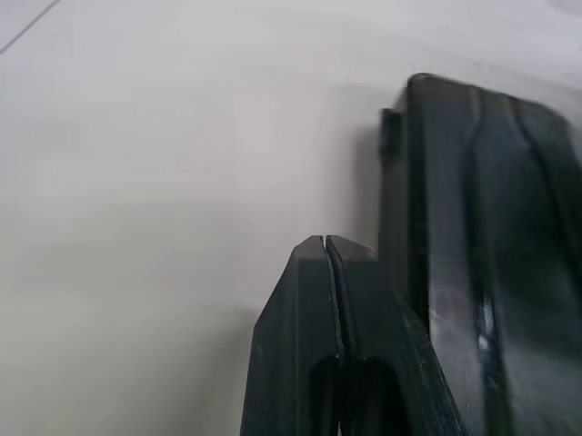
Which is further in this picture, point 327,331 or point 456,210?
point 456,210

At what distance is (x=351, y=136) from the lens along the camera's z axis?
156mm

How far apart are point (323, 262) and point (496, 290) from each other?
0.198ft

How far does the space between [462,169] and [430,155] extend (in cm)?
1.2

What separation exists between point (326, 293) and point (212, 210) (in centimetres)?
6.9

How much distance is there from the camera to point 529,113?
0.15 m

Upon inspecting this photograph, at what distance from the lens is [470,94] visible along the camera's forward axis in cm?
14.6

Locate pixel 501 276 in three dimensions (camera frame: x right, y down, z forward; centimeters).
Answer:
(6.2, 1.7, 10.5)

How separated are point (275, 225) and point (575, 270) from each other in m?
0.10

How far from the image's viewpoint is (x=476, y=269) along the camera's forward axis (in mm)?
104

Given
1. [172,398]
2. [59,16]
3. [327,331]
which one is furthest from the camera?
[59,16]

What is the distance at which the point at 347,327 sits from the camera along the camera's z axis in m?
0.06

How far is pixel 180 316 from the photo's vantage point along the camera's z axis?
4.06 inches

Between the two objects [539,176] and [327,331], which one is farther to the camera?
[539,176]

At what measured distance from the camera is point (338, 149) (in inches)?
5.93

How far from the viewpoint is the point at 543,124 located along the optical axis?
150 mm

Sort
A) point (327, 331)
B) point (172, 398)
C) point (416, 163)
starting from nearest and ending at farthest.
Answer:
point (327, 331) < point (172, 398) < point (416, 163)

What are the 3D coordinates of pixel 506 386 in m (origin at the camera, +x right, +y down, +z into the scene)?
(0.054, 0.042, 0.088)

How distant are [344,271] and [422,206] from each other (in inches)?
2.04

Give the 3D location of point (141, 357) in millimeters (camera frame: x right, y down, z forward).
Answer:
(-41, 38, 96)

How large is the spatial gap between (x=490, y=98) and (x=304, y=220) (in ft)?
0.31

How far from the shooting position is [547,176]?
0.436ft
